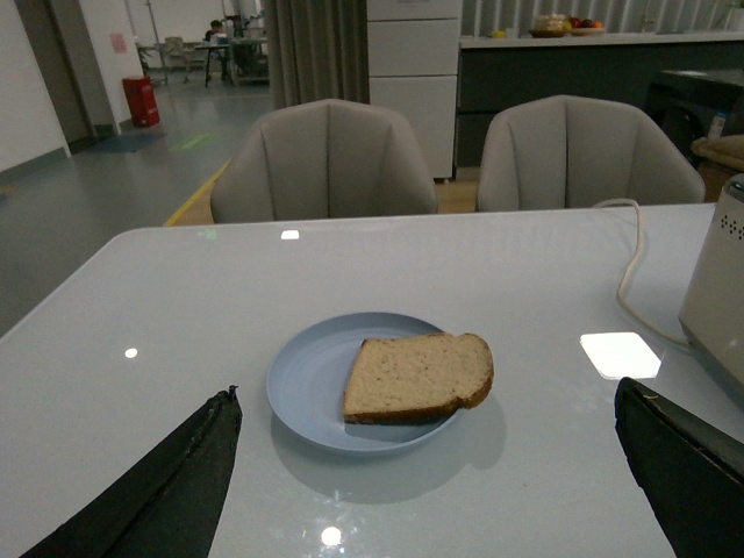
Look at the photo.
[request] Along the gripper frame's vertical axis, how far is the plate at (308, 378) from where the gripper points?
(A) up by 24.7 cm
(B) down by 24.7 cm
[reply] B
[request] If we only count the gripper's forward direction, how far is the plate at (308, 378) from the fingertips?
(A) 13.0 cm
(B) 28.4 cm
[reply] B
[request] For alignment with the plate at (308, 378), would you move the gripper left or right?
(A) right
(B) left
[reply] B
